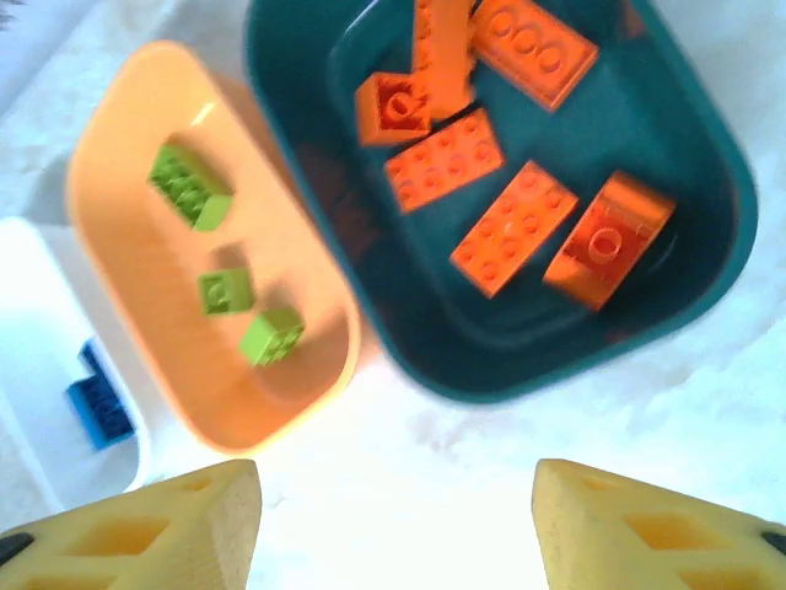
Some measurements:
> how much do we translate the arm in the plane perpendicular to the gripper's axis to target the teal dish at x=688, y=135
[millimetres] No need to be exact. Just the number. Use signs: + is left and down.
-118, -48
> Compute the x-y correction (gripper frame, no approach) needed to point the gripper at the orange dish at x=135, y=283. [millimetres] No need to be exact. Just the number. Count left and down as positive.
185, 67
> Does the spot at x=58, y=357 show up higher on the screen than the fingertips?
yes
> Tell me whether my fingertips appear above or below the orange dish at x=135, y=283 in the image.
below
